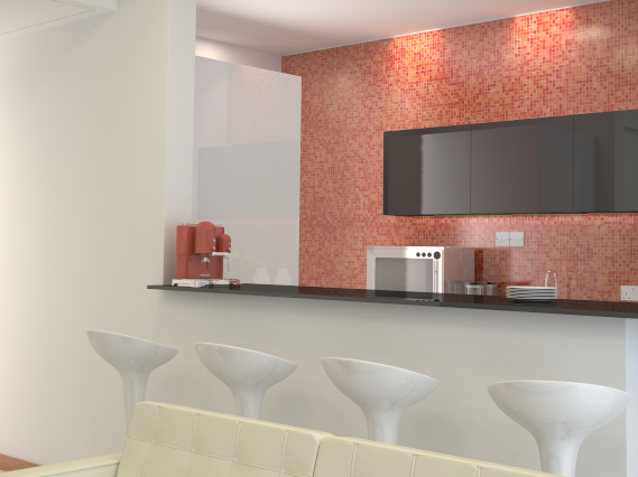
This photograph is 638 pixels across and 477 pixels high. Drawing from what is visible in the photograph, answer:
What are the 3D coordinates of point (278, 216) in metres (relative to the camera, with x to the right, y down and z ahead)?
(-0.25, -0.14, 6.16)

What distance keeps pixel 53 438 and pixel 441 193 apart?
3.29 m

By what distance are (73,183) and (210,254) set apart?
1250 mm

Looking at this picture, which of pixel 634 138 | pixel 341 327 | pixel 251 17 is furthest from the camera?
pixel 251 17

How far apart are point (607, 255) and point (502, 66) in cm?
164

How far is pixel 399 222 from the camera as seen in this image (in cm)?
811

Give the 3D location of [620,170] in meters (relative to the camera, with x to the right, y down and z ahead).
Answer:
(1.95, -0.44, 6.49)

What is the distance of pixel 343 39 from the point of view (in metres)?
8.34

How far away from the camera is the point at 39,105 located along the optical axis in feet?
20.0

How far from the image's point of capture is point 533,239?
7.30 metres

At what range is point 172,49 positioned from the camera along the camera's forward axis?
208 inches

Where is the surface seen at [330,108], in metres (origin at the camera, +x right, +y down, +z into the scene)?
(0.10, -1.14, 8.64)

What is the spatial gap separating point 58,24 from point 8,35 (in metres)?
0.53

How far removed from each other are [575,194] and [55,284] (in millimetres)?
3437

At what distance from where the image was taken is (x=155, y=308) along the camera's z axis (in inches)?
208

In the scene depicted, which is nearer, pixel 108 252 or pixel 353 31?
pixel 108 252

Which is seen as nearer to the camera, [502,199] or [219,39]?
[502,199]

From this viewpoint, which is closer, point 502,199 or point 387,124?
point 502,199

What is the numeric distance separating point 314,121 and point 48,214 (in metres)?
3.31

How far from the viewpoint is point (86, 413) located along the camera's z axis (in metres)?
5.68

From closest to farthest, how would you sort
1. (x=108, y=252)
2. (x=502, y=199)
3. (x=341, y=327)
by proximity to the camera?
(x=341, y=327) < (x=108, y=252) < (x=502, y=199)

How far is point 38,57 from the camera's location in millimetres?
6117

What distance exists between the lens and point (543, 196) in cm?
686
